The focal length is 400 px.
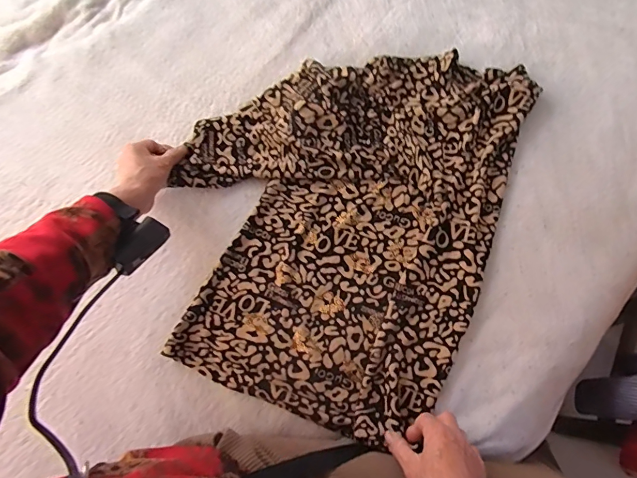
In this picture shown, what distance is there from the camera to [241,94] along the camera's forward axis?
0.654 meters

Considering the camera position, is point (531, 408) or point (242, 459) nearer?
point (242, 459)

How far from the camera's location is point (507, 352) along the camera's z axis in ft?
1.638

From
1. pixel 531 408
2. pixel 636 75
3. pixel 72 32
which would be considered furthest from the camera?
pixel 72 32

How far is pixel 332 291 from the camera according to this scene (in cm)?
54.7

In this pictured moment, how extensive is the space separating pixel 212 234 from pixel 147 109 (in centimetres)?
24.4

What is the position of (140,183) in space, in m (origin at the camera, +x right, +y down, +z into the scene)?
(-0.214, -0.067, 0.510)

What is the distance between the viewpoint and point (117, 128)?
2.193 ft

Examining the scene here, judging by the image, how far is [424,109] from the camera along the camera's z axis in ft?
1.924

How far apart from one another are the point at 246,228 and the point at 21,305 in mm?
273

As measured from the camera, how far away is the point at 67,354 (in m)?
0.563

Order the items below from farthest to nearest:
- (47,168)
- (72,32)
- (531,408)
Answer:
(72,32)
(47,168)
(531,408)

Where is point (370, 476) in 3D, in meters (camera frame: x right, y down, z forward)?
(0.058, 0.257, 0.431)

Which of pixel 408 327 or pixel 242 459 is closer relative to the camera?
pixel 242 459

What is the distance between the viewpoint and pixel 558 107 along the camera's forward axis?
0.573m

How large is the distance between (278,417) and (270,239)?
0.236 m

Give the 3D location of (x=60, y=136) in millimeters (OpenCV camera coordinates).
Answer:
(-402, -161, 674)

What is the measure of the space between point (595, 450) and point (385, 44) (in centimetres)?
106.1

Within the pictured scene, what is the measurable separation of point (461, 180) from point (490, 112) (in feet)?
0.388

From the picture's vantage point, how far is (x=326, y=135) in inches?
23.55

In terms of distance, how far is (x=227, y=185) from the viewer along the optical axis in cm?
60.3

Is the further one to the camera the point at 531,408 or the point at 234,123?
the point at 234,123

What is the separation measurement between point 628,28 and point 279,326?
2.303 feet
